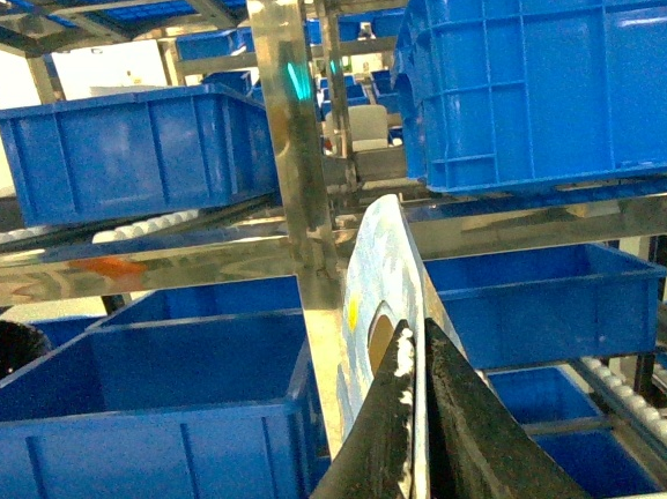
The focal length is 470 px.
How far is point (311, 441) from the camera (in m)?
0.61
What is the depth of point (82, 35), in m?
1.03
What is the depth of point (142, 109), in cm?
66.5
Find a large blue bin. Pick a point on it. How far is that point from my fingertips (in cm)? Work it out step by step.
Where the fingertips would meet: pixel (414, 334), depth: about 10.0 cm
Large blue bin: pixel (185, 147), depth: about 68.2 cm
Ahead = object depth - fingertip depth = 68.2 - 10.0 = 58.2 cm
Right of the fingertips: about -28.5 cm
Down from the fingertips: about -14.3 cm
Distance = sqrt(ahead^2 + right^2 + down^2) = sqrt(58.2^2 + (-28.5)^2 + (-14.3)^2) = 66.4 cm
